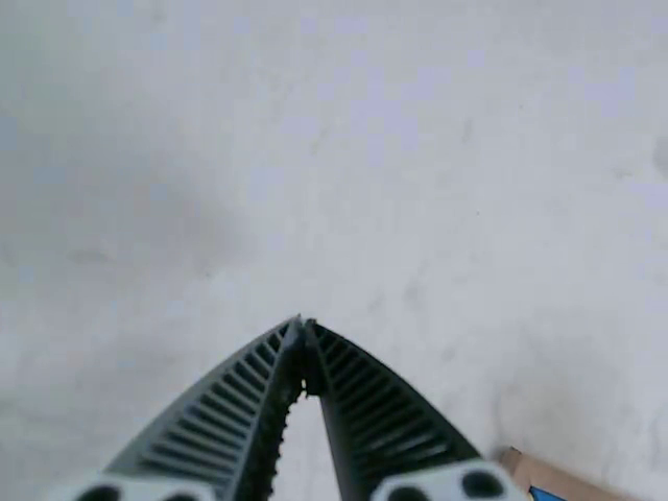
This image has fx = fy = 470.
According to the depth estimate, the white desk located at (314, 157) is 6.9 in from the camera.
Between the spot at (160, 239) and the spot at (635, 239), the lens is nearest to the spot at (160, 239).
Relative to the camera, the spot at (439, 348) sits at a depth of 7.2 in.
